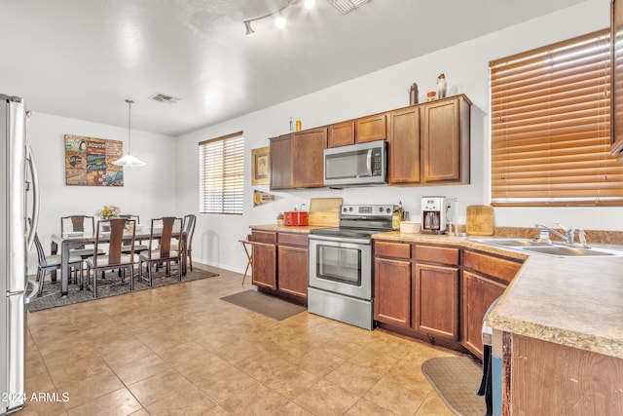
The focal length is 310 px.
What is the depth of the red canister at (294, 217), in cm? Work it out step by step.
Edges: (283, 218), (308, 218)
True span ≈ 33.2 cm
Span in the image = 308 − 283 = 25 px
Depth = focal length × true span / span in the image = 310 × 33.2 / 25 = 411.7 cm
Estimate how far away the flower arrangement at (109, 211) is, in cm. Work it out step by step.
Edges: (95, 214), (120, 209)
True span ≈ 40.2 cm
Span in the image = √((120 − 95)² + (214 − 209)²) = 25 px
Depth = focal length × true span / span in the image = 310 × 40.2 / 25 = 498.5 cm
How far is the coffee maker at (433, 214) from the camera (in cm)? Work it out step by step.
Edges: (433, 196), (433, 233)
True span ≈ 34.9 cm
Span in the image = 233 − 196 = 37 px
Depth = focal length × true span / span in the image = 310 × 34.9 / 37 = 292.4 cm
